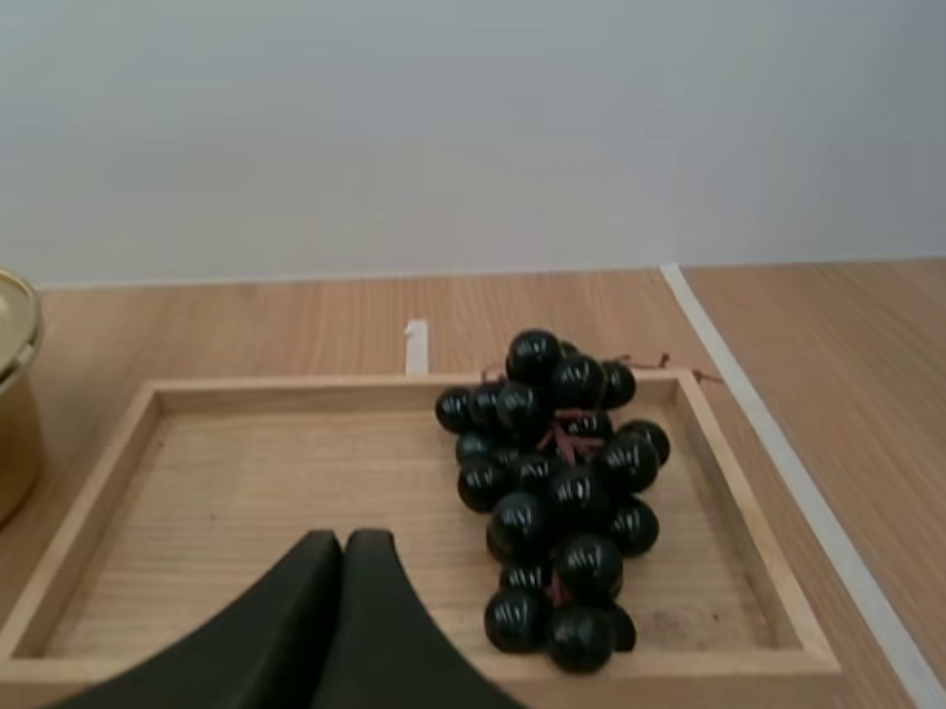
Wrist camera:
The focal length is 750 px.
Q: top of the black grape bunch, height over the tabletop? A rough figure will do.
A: Around 68 millimeters.
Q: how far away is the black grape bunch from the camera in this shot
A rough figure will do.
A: Around 279 millimeters.
